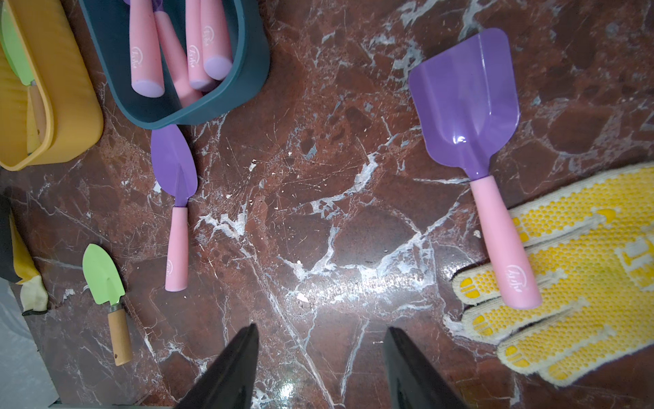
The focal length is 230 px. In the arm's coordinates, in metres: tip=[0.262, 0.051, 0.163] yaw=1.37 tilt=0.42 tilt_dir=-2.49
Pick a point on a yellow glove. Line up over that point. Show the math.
Yellow glove: pixel (584, 264)
Where the gripper would land: (369, 228)
Gap right in the picture ≈ 0.171 m
Gap up in the picture ≈ -0.009 m
Picture right, in the arm's axes = (cos(yaw), sin(yaw)) = (cos(1.37), sin(1.37)) = (0.199, 0.980)
Picture up, in the arm's axes = (-sin(yaw), cos(yaw)) = (-0.980, 0.199)
Move = gap right × picture right + gap up × picture up = 0.171 × (0.199, 0.980) + (-0.009) × (-0.980, 0.199) = (0.043, 0.166) m
New position = tip + move = (0.262, 0.051) + (0.043, 0.166) = (0.305, 0.217) m
Length of the move = √(0.043² + 0.166²) = 0.171 m
Lined up before moving (within 0.02 m)? 0.171 ≥ 0.02, so no
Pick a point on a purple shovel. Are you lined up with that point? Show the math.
Purple shovel: pixel (466, 103)
Where the gripper would land: (369, 228)
Gap right in the picture ≈ 0.075 m
Gap up in the picture ≈ 0.110 m
Picture right, in the arm's axes = (cos(yaw), sin(yaw)) = (cos(1.37), sin(1.37)) = (0.199, 0.980)
Picture up, in the arm's axes = (-sin(yaw), cos(yaw)) = (-0.980, 0.199)
Move = gap right × picture right + gap up × picture up = 0.075 × (0.199, 0.980) + 0.110 × (-0.980, 0.199) = (-0.093, 0.095) m
New position = tip + move = (0.262, 0.051) + (-0.093, 0.095) = (0.169, 0.146) m
Length of the move = √((-0.093)² + 0.095²) = 0.133 m
Lined up (within 0.02 m)? 0.133 ≥ 0.02, so no
